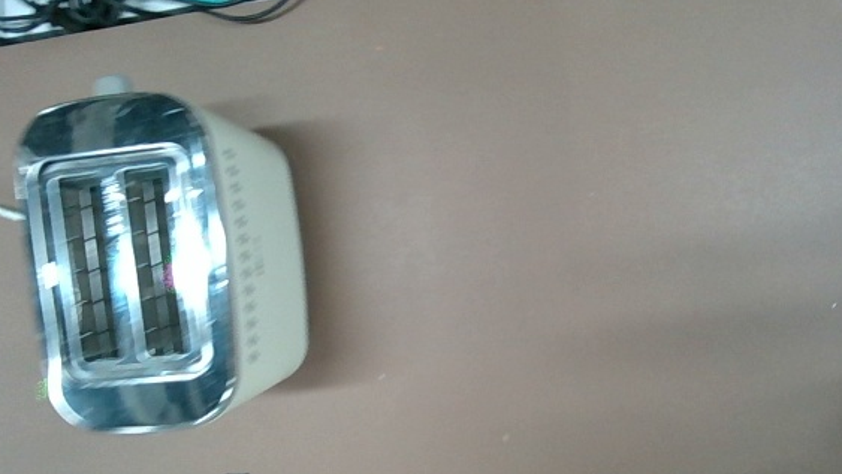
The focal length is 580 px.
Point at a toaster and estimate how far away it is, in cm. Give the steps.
Location: (166, 268)
Edges: (139, 92), (191, 425)
Apparent size = √((191 − 139)² + (425 − 92)²) = 337 px
Physical size ≈ 24.6 cm
Distance from the camera = focal length × physical size ÷ apparent size = 580 × 24.6 ÷ 337 = 42.3 cm
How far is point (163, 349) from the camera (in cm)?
44.3
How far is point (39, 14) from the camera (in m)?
0.60
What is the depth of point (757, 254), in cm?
55.5
